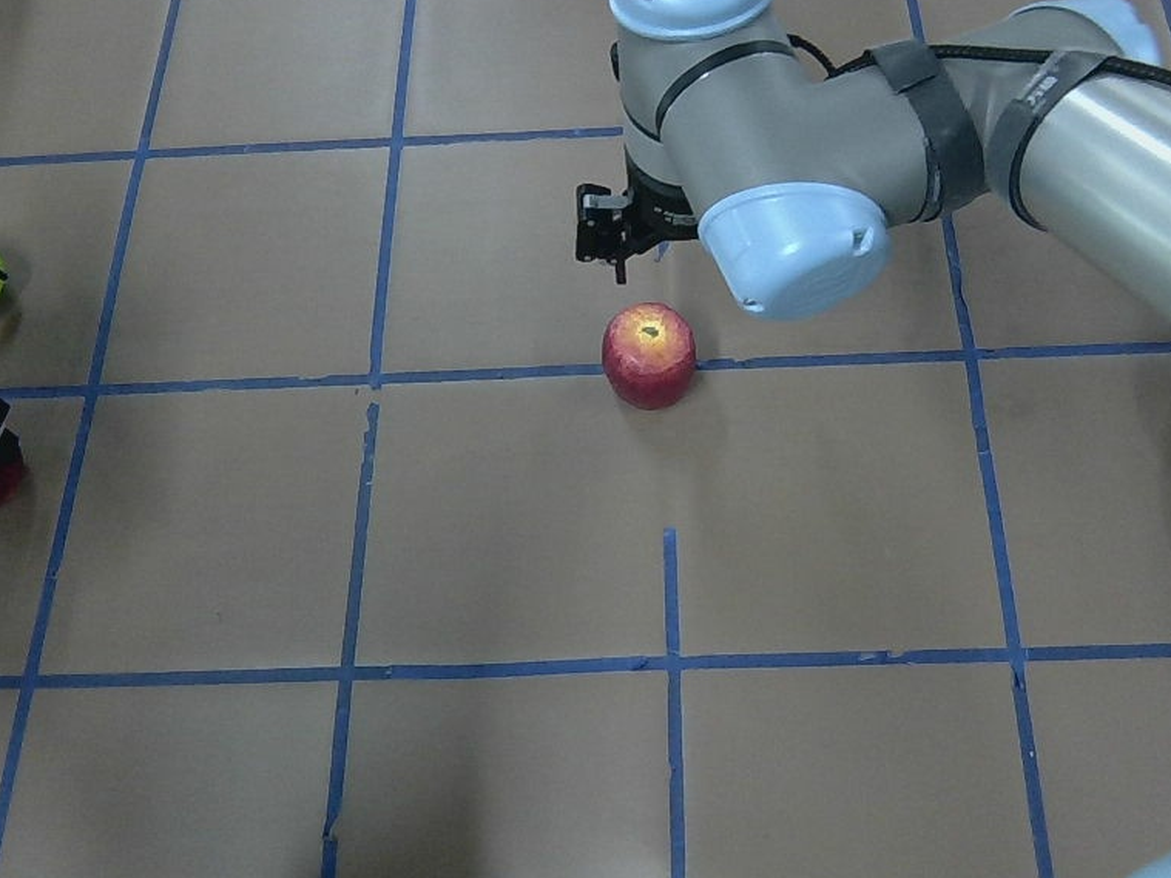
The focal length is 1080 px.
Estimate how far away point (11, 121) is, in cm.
103.5
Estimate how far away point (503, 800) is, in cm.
75.0
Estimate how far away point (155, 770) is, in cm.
77.3
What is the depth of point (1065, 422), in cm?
84.6
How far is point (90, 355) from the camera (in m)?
0.91
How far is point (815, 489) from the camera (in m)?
0.83
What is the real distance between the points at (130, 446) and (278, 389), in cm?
12.4
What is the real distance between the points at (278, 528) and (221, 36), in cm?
51.4
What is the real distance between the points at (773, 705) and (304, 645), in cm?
34.9
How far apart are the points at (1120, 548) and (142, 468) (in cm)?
76.4
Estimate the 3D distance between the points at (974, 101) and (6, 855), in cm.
79.6
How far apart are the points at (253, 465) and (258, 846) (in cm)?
28.6
